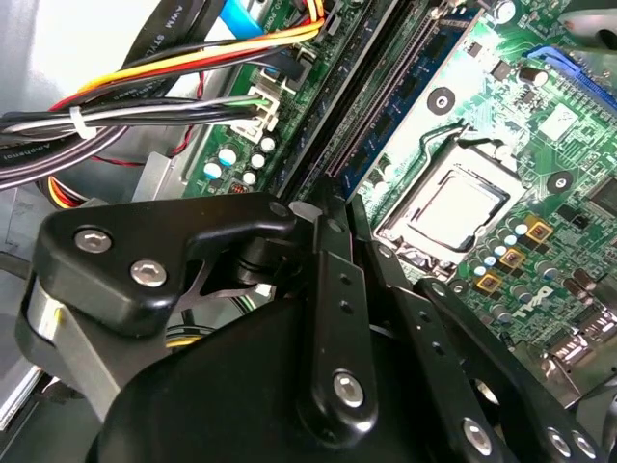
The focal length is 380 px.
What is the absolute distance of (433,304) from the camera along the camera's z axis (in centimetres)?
11.6

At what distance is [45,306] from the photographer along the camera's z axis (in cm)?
7.2

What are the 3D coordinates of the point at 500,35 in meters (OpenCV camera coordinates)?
(0.077, -0.077, 0.150)

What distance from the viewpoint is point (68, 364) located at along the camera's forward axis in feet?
0.237

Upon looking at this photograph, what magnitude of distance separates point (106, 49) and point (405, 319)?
16.8 cm

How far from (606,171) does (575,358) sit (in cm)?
12.0

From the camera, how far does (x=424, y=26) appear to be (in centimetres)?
14.4

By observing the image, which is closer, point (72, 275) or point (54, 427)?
point (72, 275)

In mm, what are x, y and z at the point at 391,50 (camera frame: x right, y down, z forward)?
(33, -70, 150)

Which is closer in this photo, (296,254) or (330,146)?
(296,254)

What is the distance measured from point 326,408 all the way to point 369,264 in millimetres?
66

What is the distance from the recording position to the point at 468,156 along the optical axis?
17.2cm

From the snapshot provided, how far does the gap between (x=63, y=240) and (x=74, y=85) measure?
0.139m

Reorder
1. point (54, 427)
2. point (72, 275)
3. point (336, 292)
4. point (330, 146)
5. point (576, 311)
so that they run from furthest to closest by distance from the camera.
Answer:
point (576, 311), point (54, 427), point (330, 146), point (336, 292), point (72, 275)

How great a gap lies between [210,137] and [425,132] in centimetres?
9.5

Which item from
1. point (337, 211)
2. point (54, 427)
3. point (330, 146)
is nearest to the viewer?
point (337, 211)

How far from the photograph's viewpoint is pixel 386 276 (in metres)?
0.116

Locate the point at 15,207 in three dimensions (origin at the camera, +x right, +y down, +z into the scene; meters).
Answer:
(-0.113, -0.008, 0.146)

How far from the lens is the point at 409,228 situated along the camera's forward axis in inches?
7.43

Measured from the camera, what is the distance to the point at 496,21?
147 mm

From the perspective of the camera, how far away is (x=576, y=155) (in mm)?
176

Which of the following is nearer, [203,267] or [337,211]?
[203,267]

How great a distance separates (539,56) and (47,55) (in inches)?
8.17
